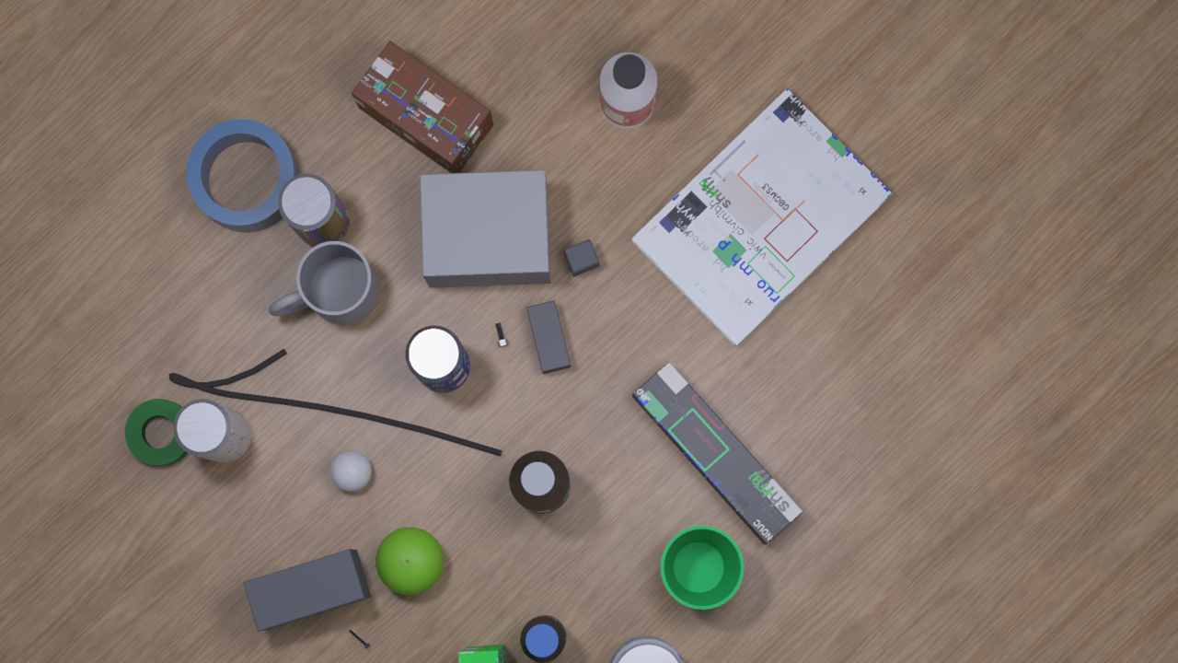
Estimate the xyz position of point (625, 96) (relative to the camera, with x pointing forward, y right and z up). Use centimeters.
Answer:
(218.2, 3.4, 22.0)

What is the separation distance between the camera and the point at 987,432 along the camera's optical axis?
226.9 cm

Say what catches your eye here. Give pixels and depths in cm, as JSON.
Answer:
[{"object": "book", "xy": [761, 217], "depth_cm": 227.3}, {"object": "ball", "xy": [351, 471], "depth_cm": 222.7}]

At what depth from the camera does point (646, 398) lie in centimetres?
223.3

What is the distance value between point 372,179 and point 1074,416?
72.4 cm

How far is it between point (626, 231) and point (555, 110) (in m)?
0.139

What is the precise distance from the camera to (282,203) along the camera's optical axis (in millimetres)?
2158

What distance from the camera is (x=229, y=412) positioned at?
2.159 meters

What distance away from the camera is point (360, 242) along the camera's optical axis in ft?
7.511

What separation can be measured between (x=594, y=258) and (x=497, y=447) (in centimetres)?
20.7

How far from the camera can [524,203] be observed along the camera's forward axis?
2199 millimetres

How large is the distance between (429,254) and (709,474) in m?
0.338

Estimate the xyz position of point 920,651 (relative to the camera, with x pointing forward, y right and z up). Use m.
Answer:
(2.248, 0.319, -0.308)

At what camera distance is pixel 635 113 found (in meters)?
2.226

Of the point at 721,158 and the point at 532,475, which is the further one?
the point at 721,158

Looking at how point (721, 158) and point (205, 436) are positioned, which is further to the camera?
point (721, 158)

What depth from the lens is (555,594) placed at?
225.5 cm
